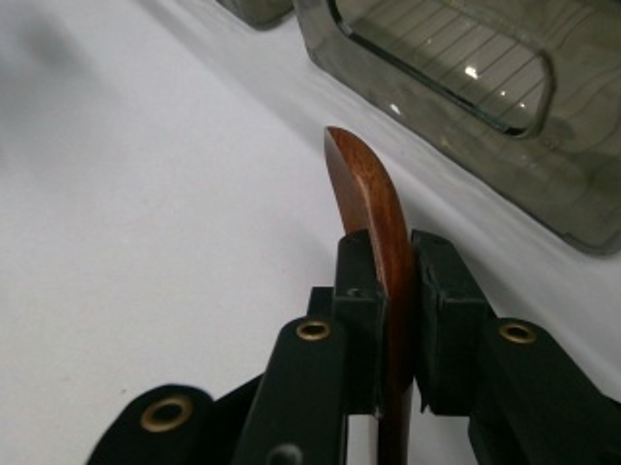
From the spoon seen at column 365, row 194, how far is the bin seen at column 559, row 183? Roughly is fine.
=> 6 centimeters
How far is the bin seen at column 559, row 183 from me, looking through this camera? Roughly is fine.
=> 11 centimeters
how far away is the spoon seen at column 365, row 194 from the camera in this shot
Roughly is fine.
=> 9 centimeters
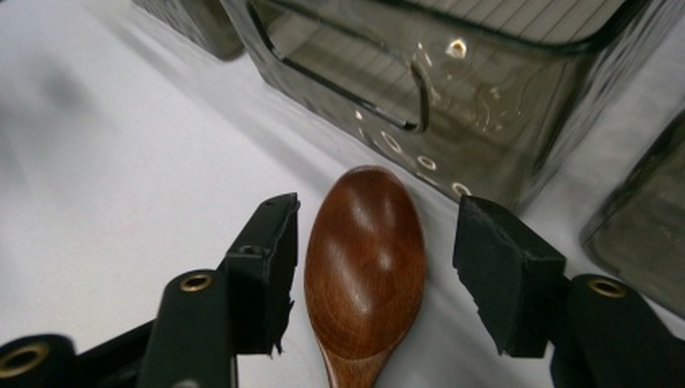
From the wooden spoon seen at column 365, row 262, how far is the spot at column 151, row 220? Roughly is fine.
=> 11 centimeters
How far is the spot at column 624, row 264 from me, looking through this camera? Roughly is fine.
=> 10 centimeters
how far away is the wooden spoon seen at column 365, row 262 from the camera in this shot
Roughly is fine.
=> 11 centimeters
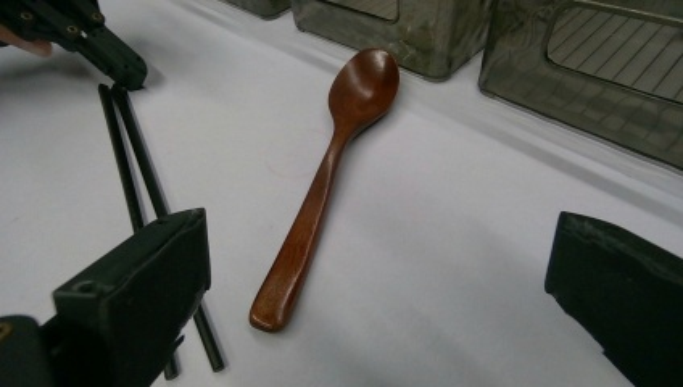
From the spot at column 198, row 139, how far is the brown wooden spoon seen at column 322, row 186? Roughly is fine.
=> 10 centimeters
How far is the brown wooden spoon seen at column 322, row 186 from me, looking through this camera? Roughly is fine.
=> 17 centimeters
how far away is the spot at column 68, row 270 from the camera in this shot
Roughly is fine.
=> 17 centimeters
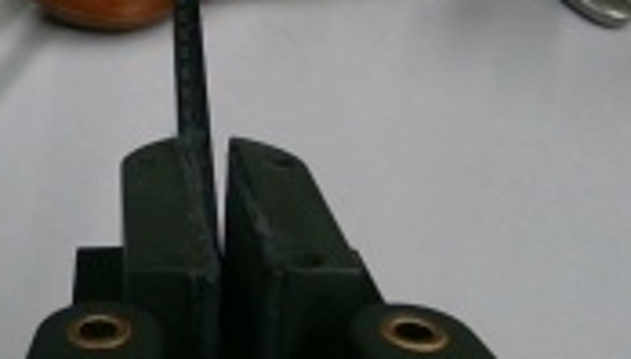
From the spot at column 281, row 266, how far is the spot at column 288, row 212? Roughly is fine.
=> 1 centimeter
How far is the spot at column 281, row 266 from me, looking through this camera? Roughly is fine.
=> 7 centimeters
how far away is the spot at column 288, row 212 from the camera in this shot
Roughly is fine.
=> 8 centimeters
